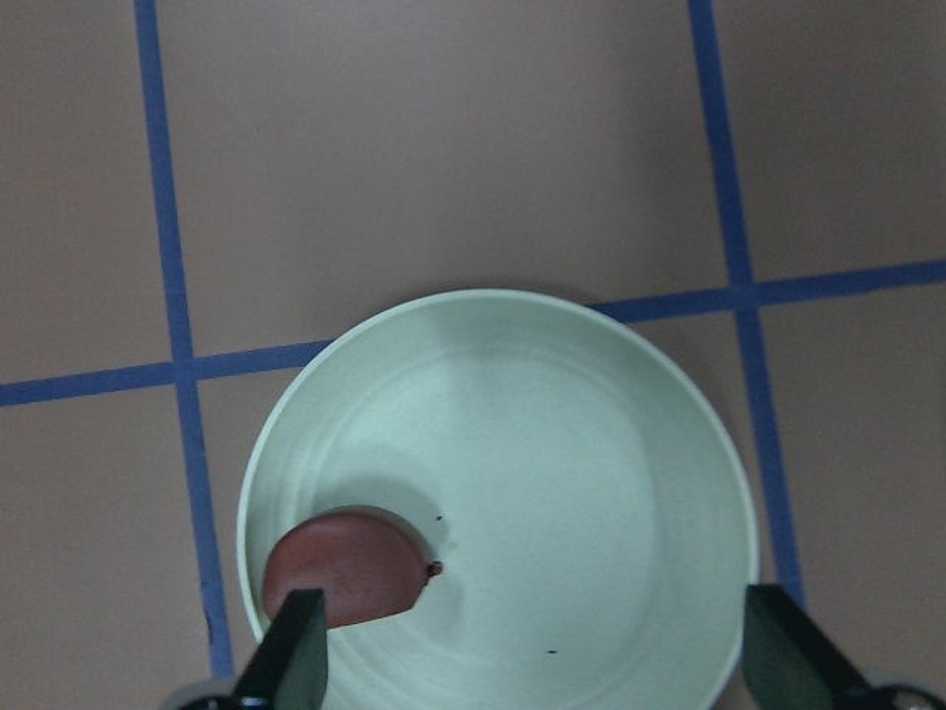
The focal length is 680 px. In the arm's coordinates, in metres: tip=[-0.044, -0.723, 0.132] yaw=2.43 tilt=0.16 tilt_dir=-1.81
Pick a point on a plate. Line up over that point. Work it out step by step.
Plate: pixel (566, 472)
Going straight down, the gripper lands at: (529, 506)
Gap right in the image: about 0.015 m
Gap up in the image: about 0.014 m
Image right, in the arm's axes = (cos(yaw), sin(yaw)) = (cos(2.43), sin(2.43)) = (-0.757, 0.653)
Image up, in the arm's axes = (-sin(yaw), cos(yaw)) = (-0.653, -0.757)
Move = gap right * image right + gap up * image up = 0.015 * (-0.757, 0.653) + 0.014 * (-0.653, -0.757) = (-0.020, -0.001) m
Goal = tip + move = (-0.044, -0.723) + (-0.020, -0.001) = (-0.064, -0.724) m
Distance to move = sqrt((-0.020)^2 + (-0.001)^2) = 0.02002 m
Lined up before moving (within 0.02 m)? 0.02002 >= 0.02, so no
